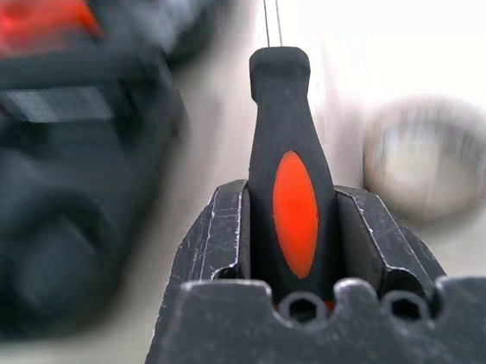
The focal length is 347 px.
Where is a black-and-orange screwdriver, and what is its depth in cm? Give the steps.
Position in the image: (291, 186)
Edges: (249, 177), (330, 173)
Span in pixels = sqrt((330 - 249)**2 + (177 - 173)**2) = 81 px
Real span ~ 2.0 cm
Distance = focal length * real span / span in pixels = 347 * 2.0 / 81 = 8.6 cm
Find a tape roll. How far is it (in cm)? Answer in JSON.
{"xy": [435, 155], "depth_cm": 13.4}
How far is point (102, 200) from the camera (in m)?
0.13
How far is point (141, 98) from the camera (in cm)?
15.1
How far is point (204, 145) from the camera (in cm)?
16.1
